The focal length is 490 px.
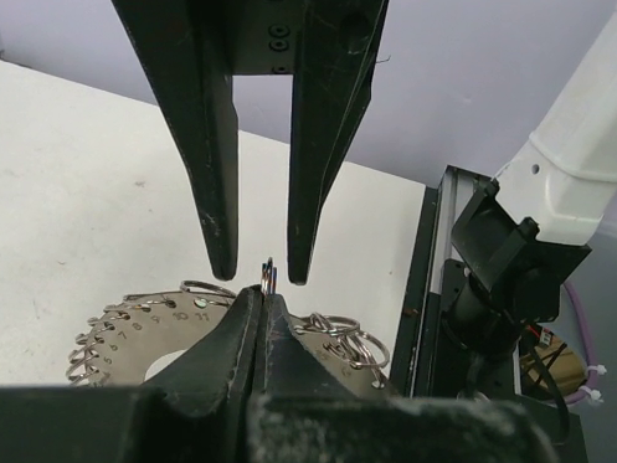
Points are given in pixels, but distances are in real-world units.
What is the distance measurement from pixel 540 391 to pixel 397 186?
0.31m

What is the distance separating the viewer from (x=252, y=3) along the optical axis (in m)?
0.14

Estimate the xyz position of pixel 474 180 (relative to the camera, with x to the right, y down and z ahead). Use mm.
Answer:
(231, -71, 696)

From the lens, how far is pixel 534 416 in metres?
0.40

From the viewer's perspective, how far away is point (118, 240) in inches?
18.79

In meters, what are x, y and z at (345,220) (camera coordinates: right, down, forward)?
(0.042, -0.013, 0.570)

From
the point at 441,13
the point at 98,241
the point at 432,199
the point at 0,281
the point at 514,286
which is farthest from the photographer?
the point at 432,199

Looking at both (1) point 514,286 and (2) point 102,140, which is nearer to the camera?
(1) point 514,286

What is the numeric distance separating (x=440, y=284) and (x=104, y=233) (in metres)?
0.35

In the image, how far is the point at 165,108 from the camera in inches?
5.08

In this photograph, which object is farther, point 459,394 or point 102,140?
point 102,140

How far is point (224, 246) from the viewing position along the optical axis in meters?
0.15

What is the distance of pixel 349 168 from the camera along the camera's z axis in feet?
2.17

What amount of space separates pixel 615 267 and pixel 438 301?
10.23 inches

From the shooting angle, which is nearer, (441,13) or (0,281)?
(0,281)

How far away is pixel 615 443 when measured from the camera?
0.40 meters

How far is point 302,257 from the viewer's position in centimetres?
15.4

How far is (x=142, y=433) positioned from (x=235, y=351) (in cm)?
5.9

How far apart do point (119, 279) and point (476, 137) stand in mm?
482

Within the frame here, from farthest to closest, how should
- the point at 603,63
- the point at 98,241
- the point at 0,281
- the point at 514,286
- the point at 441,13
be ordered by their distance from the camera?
the point at 441,13
the point at 98,241
the point at 0,281
the point at 514,286
the point at 603,63

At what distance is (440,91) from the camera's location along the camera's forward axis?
0.64m

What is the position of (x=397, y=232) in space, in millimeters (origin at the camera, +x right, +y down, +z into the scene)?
(102, 2, 571)

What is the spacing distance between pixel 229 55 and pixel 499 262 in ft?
0.88
